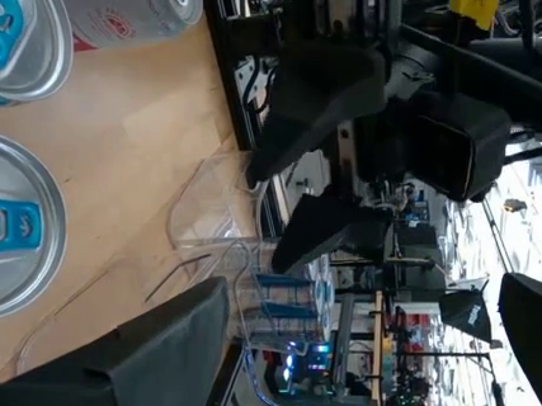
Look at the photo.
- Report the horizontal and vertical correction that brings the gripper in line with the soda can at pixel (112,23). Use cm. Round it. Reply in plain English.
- 14 cm to the left and 9 cm up.
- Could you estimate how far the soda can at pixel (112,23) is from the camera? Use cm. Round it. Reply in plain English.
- Around 26 cm.
